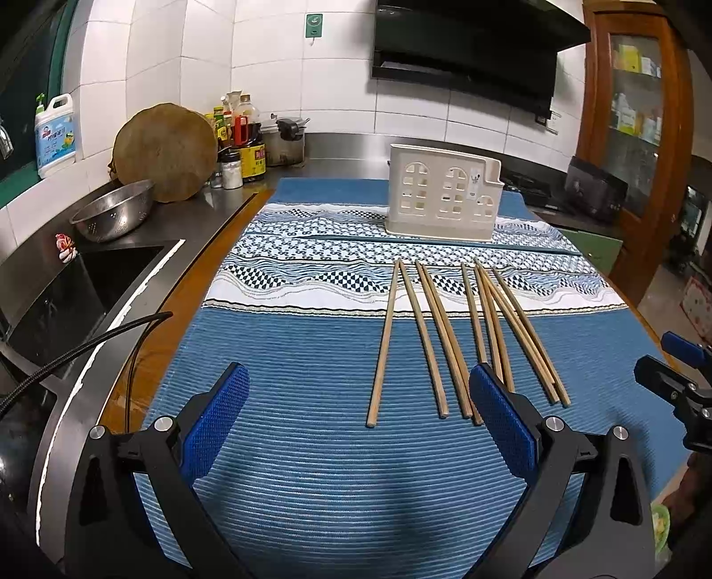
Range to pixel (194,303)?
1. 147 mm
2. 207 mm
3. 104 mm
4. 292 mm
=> 4. 292 mm
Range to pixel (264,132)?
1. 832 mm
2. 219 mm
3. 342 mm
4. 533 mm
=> 1. 832 mm
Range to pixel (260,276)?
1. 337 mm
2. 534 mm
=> 1. 337 mm
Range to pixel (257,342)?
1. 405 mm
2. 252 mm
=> 2. 252 mm
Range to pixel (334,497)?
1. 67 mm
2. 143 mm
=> 2. 143 mm
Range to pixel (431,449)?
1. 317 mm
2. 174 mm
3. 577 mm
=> 2. 174 mm
